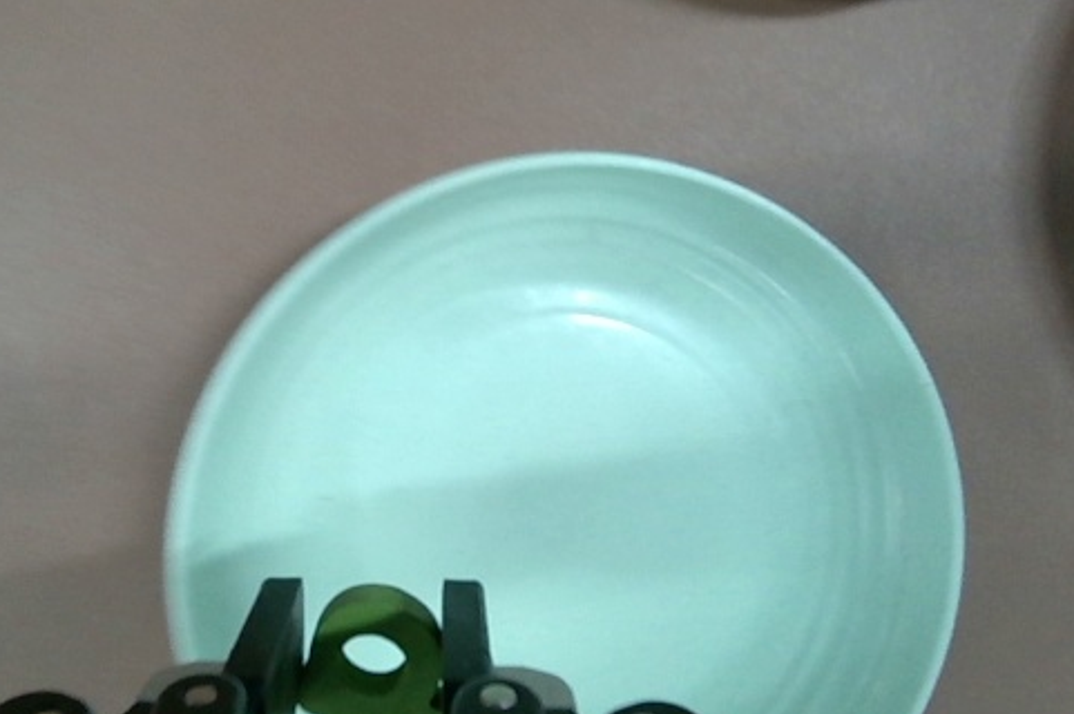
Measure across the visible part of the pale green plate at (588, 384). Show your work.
Actual size ≈ 19.0 cm
Edge pixels: (222, 361), (960, 537)
Apparent size = √((960 - 222)² + (537 - 361)²) = 759 px
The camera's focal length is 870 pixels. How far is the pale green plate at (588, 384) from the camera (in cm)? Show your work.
Distance = focal length · actual size / apparent size = 870 · 19.0 / 759 = 21.8 cm
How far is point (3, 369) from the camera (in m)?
0.225
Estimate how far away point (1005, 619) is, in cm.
25.1
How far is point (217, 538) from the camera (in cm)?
21.1
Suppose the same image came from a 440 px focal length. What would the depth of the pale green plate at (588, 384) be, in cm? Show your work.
Distance = focal length · actual size / apparent size = 440 · 19.0 / 759 = 11.0 cm
